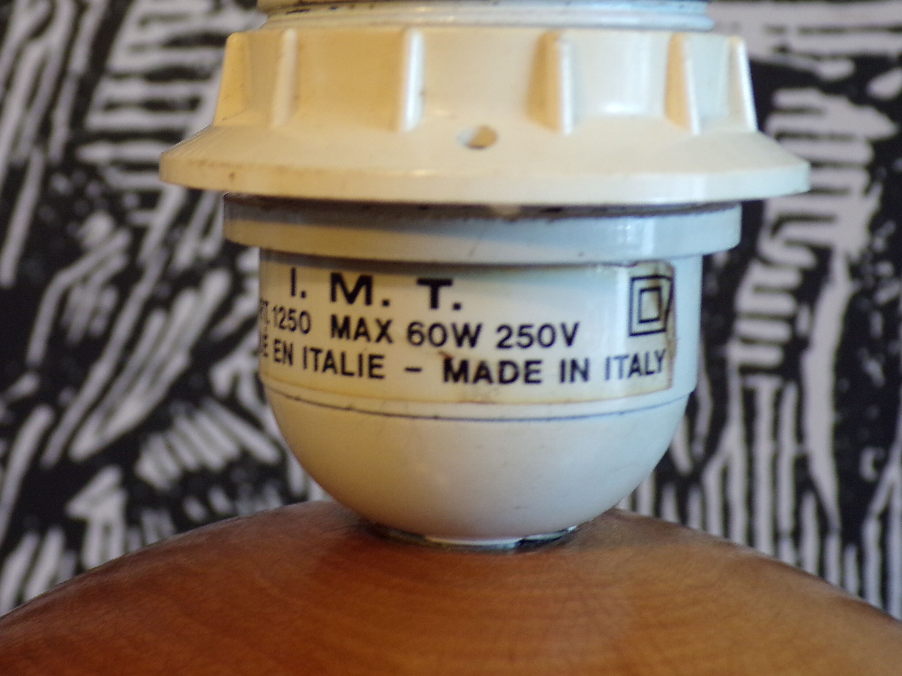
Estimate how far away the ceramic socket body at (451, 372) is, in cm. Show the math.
Endpoints: (225, 224), (739, 224)
Actual span ≈ 4.6 cm
Span in the image = 739 − 225 = 514 px
Focal length ≈ 1530 px
Depth = focal length × actual span ÷ span in the image = 1530 × 4.6 ÷ 514 = 13.7 cm
